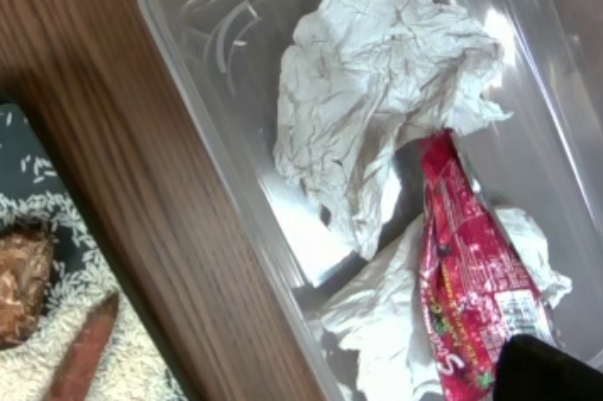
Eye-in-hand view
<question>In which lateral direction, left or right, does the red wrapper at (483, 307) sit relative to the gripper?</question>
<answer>Right</answer>
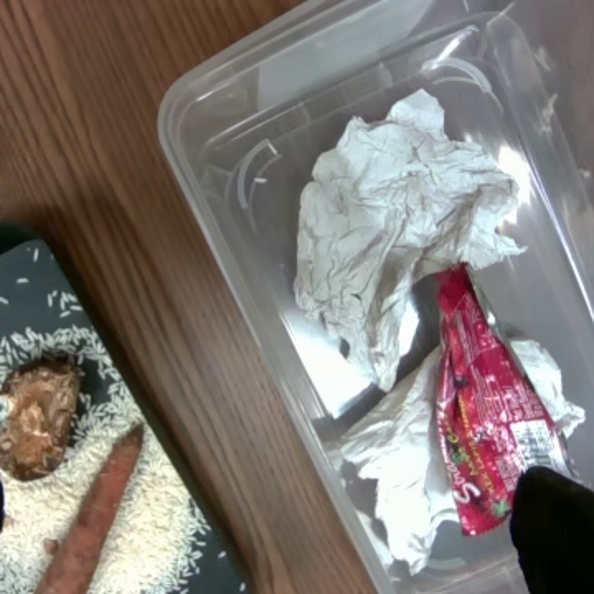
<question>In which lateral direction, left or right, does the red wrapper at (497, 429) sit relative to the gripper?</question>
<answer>Right</answer>
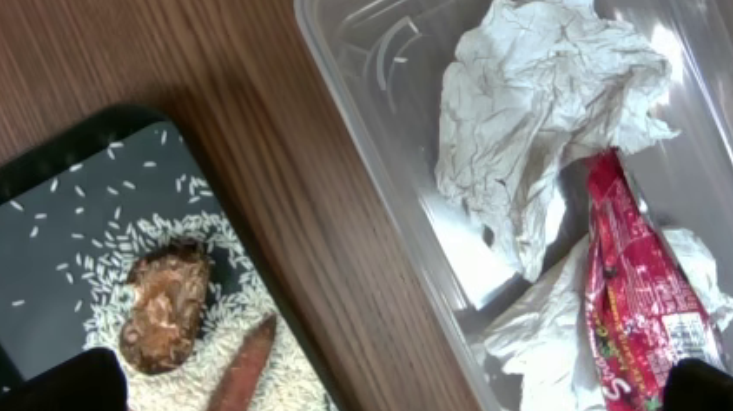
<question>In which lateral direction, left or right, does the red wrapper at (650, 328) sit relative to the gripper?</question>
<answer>Right</answer>
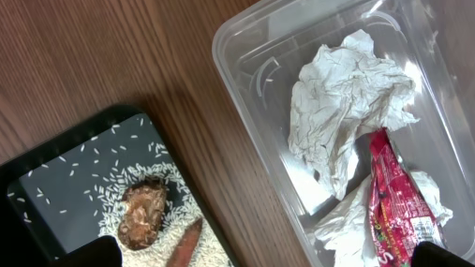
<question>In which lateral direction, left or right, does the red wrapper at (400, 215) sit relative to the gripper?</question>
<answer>Right</answer>
